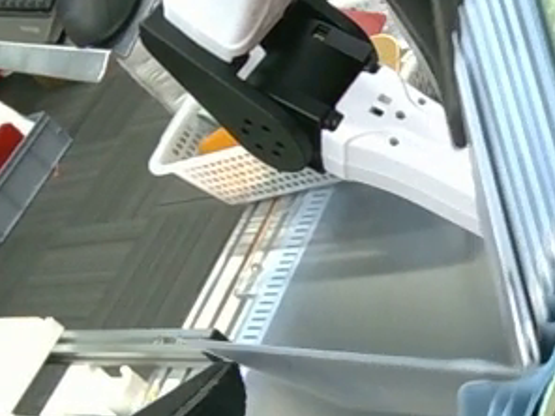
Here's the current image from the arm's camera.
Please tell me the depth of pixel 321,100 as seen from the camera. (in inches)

19.6

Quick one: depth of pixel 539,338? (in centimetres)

13.1

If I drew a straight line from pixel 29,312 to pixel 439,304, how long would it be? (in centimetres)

244.6

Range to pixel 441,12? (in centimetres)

17.2

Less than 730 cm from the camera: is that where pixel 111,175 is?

yes

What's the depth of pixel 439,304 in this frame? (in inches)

27.8

